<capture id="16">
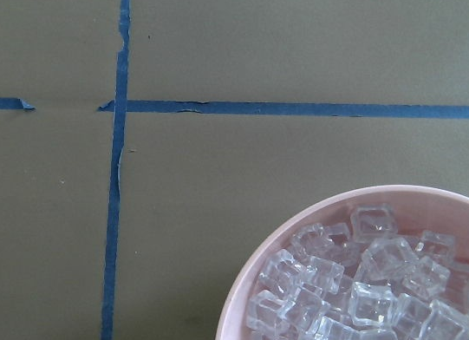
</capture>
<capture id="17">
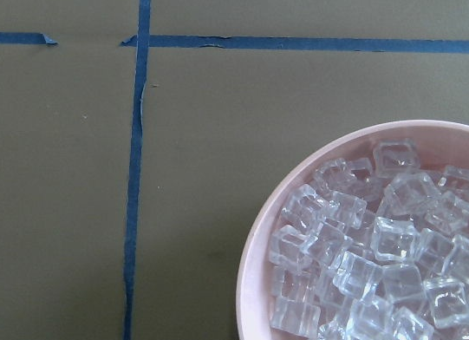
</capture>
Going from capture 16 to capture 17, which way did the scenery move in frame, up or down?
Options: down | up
up
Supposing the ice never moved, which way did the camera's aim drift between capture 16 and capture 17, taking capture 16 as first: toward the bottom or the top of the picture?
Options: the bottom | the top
the bottom
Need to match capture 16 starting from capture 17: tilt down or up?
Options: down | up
up
